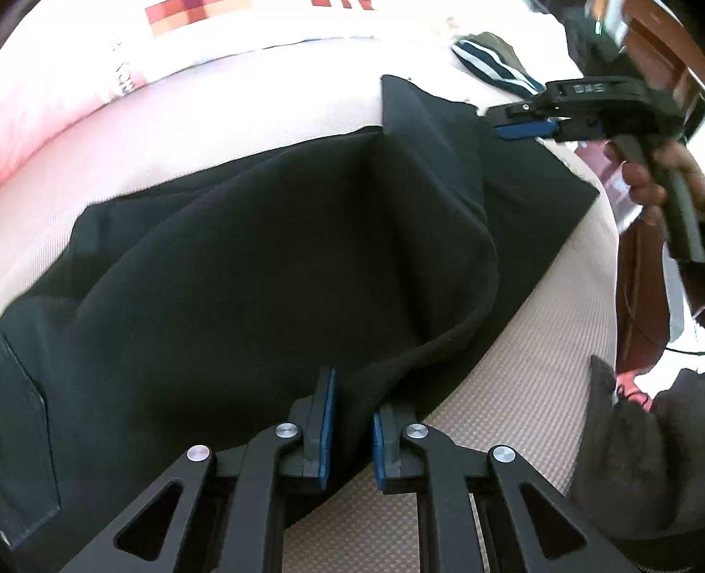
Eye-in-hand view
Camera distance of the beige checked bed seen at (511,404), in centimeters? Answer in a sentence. The depth of the beige checked bed seen at (511,404) is 13.8 cm.
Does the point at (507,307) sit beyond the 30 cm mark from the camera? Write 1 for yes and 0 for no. 0
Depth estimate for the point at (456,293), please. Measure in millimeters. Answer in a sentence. Along the camera's viewing axis, the point at (456,293) is 142 mm out.
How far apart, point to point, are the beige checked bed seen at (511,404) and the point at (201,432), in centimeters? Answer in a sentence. Measured point to point, the beige checked bed seen at (511,404) and the point at (201,432) are 16.4 cm apart.
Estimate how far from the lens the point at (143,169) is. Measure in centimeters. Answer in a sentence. The estimated depth of the point at (143,169) from the camera is 18.9 cm.
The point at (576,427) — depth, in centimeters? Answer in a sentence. Seen from the camera, the point at (576,427) lies at a depth of 13.4 cm.
